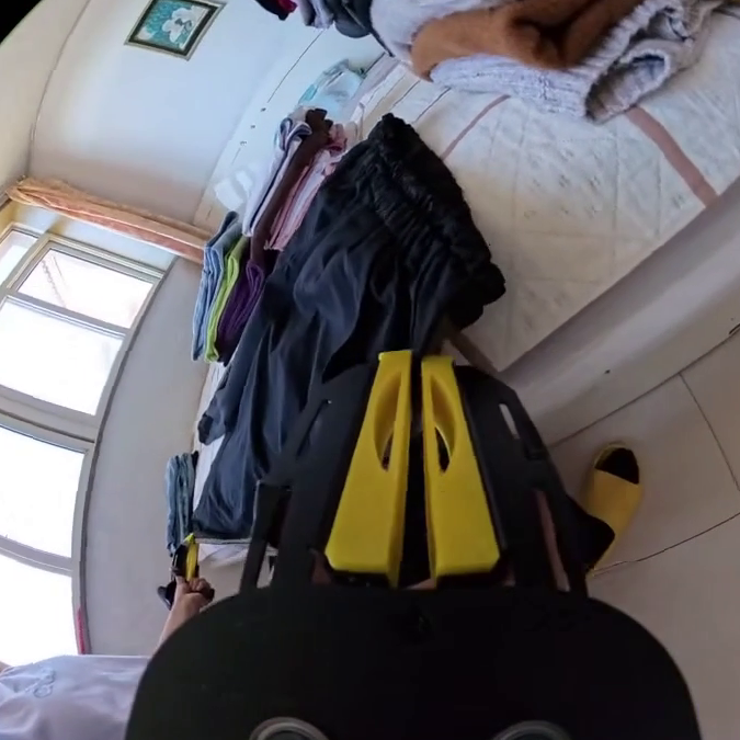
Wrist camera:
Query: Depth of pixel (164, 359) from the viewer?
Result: Around 70 inches.
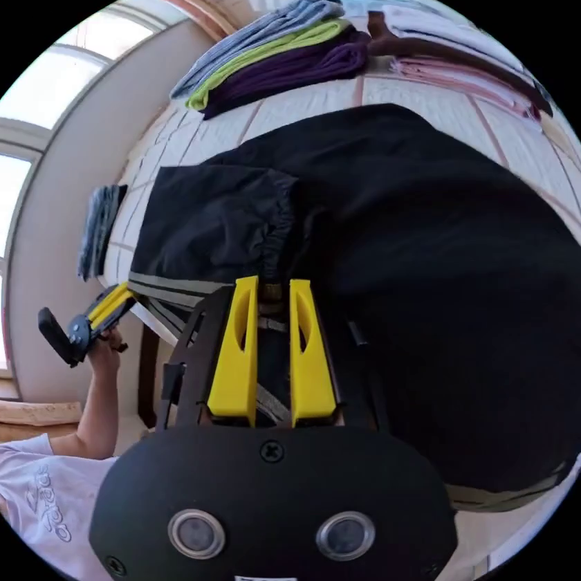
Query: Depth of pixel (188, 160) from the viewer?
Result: Around 14 inches.
